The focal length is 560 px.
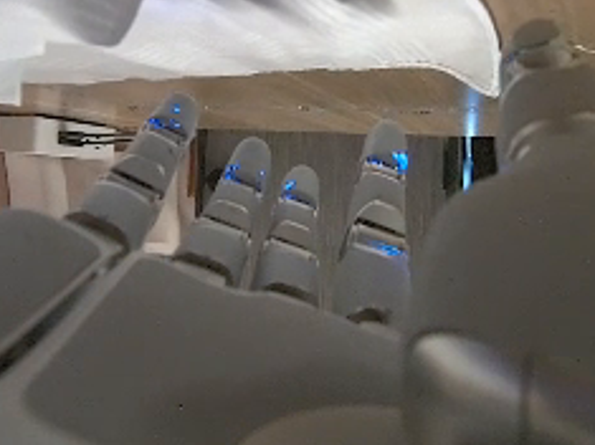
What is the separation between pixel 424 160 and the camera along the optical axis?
179.0 cm

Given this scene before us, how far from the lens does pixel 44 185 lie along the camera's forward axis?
2.575 ft

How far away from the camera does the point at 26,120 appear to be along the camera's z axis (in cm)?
69.9

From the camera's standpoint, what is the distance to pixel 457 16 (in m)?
0.19

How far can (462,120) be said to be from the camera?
1.573 feet

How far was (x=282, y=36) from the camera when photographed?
238 mm

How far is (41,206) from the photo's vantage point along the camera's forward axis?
0.78 metres
